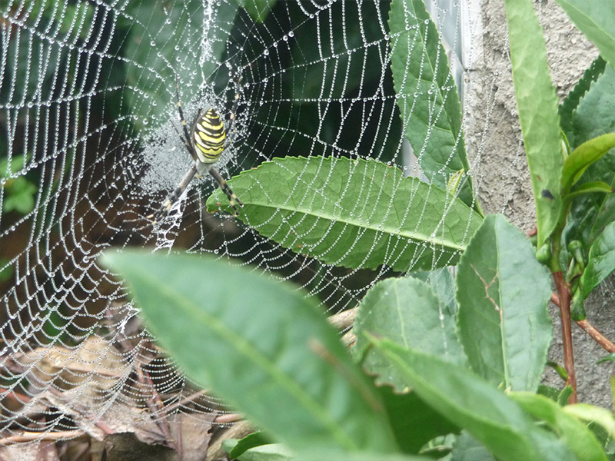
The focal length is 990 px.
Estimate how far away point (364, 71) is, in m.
0.47
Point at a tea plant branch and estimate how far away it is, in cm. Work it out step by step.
Location: (566, 332)
Edges: (554, 252), (574, 402)
Size in pixels = √((574 − 554)² + (402 − 252)²) = 151 px
True size ≈ 5.0 cm
Depth = focal length × true size / size in pixels = 990 × 5.0 / 151 = 32.8 cm
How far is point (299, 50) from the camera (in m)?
0.48
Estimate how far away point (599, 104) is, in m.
0.34
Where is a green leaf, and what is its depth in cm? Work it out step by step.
Location: (257, 350)
Edges: (107, 253), (393, 447)
Size in pixels = √((393 − 107)² + (447 − 253)²) = 346 px
True size ≈ 7.2 cm
Depth = focal length × true size / size in pixels = 990 × 7.2 / 346 = 20.6 cm
